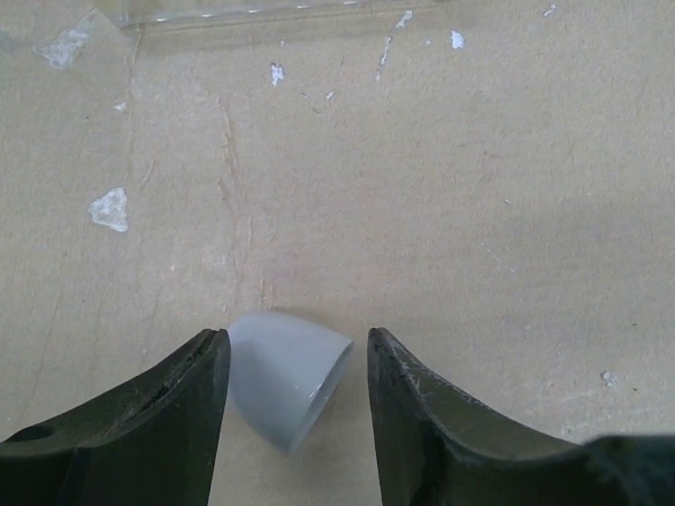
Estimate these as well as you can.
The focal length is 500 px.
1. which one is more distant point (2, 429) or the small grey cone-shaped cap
I think point (2, 429).
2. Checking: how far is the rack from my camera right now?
I can't find the rack in this picture.
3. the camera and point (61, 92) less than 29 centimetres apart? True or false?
true
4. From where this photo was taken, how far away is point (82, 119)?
Its depth is about 19.6 centimetres.
